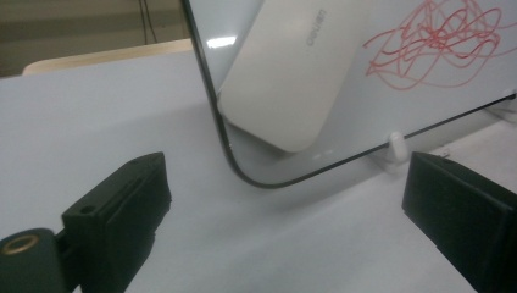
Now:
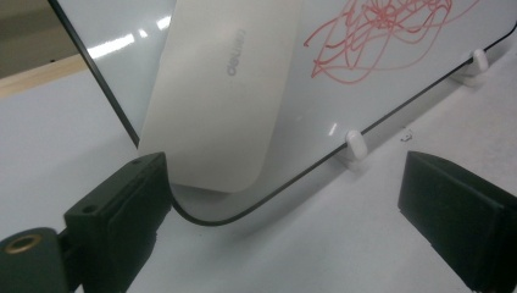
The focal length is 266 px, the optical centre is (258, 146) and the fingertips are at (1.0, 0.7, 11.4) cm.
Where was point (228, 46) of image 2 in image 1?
[310, 21]
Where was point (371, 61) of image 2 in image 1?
[419, 74]
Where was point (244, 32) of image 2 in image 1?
[325, 12]
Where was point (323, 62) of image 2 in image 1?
[378, 65]
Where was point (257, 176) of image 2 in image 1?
[314, 140]
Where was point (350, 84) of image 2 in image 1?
[399, 90]
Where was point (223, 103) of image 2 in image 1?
[296, 68]
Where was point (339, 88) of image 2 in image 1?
[388, 91]
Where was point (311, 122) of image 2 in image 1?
[359, 116]
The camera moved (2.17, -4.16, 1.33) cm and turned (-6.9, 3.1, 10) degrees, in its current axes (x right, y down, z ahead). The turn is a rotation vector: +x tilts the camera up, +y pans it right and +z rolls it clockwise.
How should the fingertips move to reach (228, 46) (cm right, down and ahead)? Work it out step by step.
Same point in image 1: (310, 21)
Lens distortion: small
Corrected for the turn = (310, 21) rotated by (6.9, -3.1, -10) degrees = (272, -26)
Disparity in y = -26 - 46 = -72 px
Pixels from centre = -26 - 146 = -172 px
Depth = (focal length * move down - pixels from centre * move ahead) / disparity = (266 * (-4.16) - (-172) * 1.33) / (-72) = (-1106.56 - (-228.76)) / (-72) = -877.8 / (-72) = 12.2 cm
Right of the camera = (x - centre x) * depth / focal length = (228 - 258) * 12.2 / 266 = -1.4 cm
Down from the camera = (y - centre y) * depth / focal length = (46 - 146) * 12.2 / 266 = -4.6 cm
From the fingertips = (right, down, depth) - fingertips = (-1.4, -4.6, 12.2) - (1.0, 0.7, 11.4) = (-2.4, -5.3, 0.8) cm
Between the fingers? no
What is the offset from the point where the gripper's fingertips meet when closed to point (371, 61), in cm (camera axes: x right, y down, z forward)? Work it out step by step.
Same point in image 1: (419, 74)
Lens distortion: small
Corrected for the turn = (419, 74) rotated by (6.9, -3.1, -10) degrees = (389, 15)
Disparity in y = 15 - 61 = -46 px
Pixels from centre = 15 - 146 = -131 px
Depth = (focal length * move down - pixels from centre * move ahead) / disparity = (266 * (-4.16) - (-131) * 1.33) / (-46) = (-1106.56 - (-174.23)) / (-46) = -932.33 / (-46) = 20.3 cm
Right of the camera = (x - centre x) * depth / focal length = (371 - 258) * 20.3 / 266 = 8.6 cm
Down from the camera = (y - centre y) * depth / focal length = (61 - 146) * 20.3 / 266 = -6.5 cm
From the fingertips = (right, down, depth) - fingertips = (8.6, -6.5, 20.3) - (1.0, 0.7, 11.4) = (7.6, -7.2, 8.9) cm
Between the fingers? no
